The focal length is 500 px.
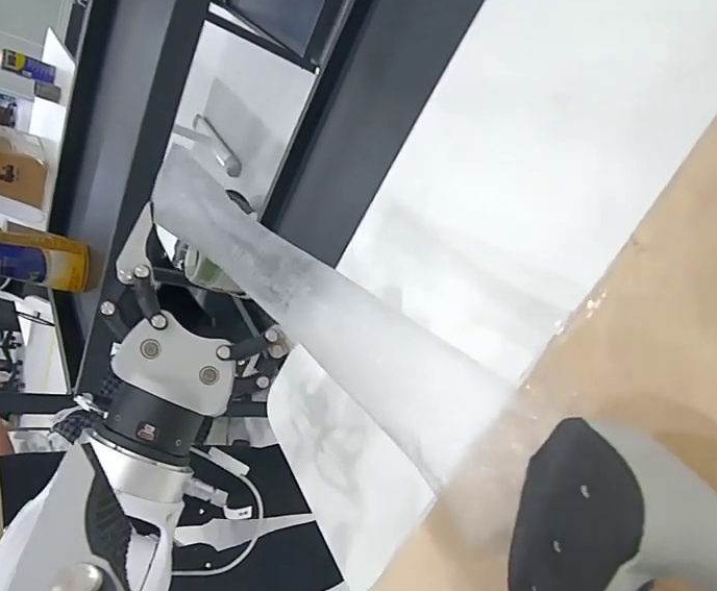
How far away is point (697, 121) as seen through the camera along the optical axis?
25.6 centimetres

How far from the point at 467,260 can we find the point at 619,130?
0.118 m

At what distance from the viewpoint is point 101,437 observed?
30.4 centimetres

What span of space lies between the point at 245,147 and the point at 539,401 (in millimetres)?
1810

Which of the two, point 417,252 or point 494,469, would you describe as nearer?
point 494,469

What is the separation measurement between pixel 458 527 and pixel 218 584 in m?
0.714

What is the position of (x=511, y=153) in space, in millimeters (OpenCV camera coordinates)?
(98, -88, 342)

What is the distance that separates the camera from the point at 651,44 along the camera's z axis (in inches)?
11.12

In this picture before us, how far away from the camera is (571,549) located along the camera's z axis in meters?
0.081

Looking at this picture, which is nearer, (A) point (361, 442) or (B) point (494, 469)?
(B) point (494, 469)

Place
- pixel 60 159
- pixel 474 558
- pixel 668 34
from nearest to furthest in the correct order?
pixel 474 558
pixel 668 34
pixel 60 159

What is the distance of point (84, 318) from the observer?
61.7 centimetres

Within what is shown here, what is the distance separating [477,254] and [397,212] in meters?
0.092

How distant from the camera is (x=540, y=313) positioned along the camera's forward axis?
0.997 feet

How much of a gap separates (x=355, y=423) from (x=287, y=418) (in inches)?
3.47

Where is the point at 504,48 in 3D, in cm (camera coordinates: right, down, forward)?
(9.7, -16.1, 36.2)

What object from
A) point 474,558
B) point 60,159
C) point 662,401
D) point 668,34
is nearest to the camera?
point 662,401

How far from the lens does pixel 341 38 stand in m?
0.840

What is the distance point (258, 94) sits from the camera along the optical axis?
179.9cm

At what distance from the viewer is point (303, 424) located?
456 mm

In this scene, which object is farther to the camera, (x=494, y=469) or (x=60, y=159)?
(x=60, y=159)

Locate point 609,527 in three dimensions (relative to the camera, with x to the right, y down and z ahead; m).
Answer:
(0.041, 0.038, 0.076)

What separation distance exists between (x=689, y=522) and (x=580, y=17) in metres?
0.328
